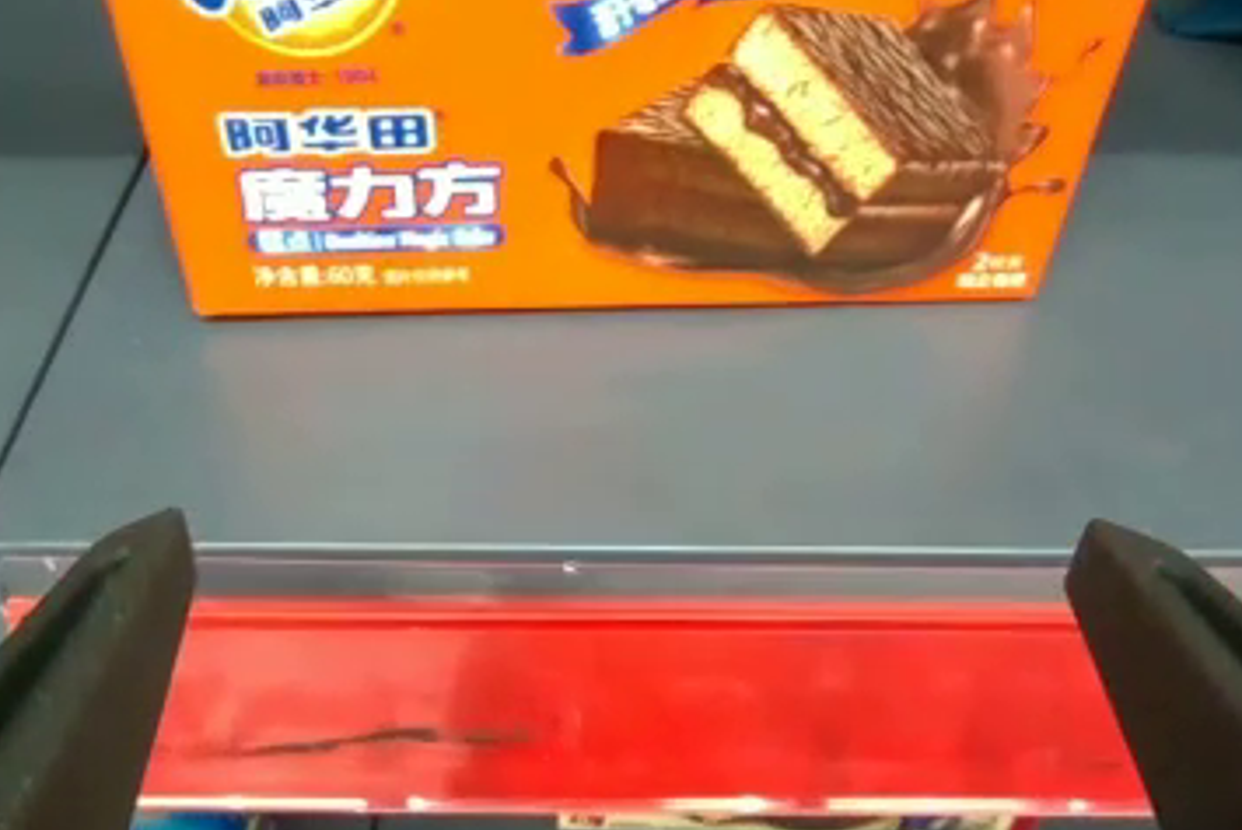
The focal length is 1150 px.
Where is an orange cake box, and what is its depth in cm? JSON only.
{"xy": [558, 131], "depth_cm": 20.8}
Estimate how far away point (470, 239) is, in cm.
22.3
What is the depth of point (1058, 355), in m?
0.228
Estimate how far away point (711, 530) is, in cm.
19.9
